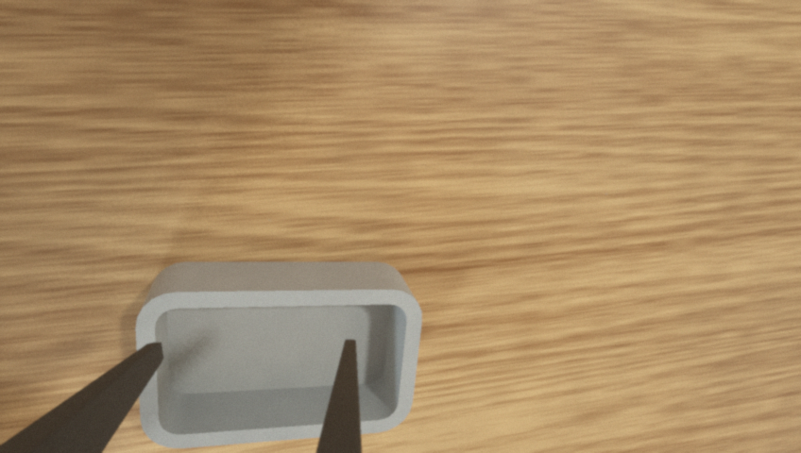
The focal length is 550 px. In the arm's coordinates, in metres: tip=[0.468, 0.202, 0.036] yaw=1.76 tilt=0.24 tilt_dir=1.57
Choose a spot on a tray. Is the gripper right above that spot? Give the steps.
Tray: pixel (274, 348)
Where the gripper would land: (256, 223)
Error right in the image: about 0.003 m
Error up in the image: about -0.065 m
Image right, in the arm's axes = (cos(yaw), sin(yaw)) = (cos(1.76), sin(1.76)) = (-0.188, 0.982)
Image up, in the arm's axes = (-sin(yaw), cos(yaw)) = (-0.982, -0.188)
Move = error right * image right + error up * image up = 0.003 * (-0.188, 0.982) + (-0.065) * (-0.982, -0.188) = (0.063, 0.015) m
Goal = tip + move = (0.468, 0.202) + (0.063, 0.015) = (0.531, 0.217) m
Length of the move = sqrt(0.063^2 + 0.015^2) = 0.065 m
Lined up (within 0.02 m)? 0.065 >= 0.02, so no
